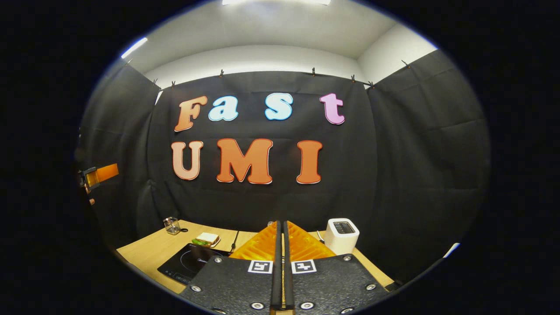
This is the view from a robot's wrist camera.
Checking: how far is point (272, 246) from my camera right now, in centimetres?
8.5

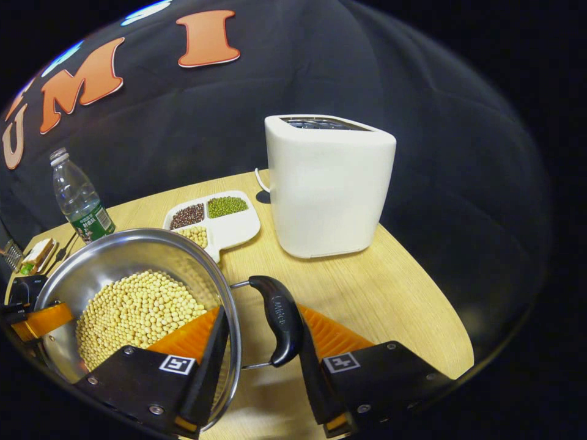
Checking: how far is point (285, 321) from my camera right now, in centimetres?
10.4

